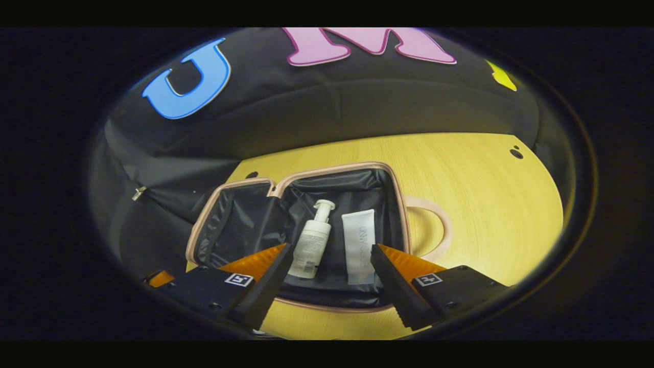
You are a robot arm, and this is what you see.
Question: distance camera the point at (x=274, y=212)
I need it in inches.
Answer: 10.3 in.

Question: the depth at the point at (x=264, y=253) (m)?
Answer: 0.118 m.

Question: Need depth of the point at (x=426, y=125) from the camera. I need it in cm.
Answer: 31.9 cm.

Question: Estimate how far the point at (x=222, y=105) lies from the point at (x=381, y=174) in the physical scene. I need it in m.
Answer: 0.437 m.

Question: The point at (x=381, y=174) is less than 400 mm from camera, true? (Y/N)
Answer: Y.

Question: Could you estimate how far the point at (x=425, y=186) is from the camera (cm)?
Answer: 26.5 cm.

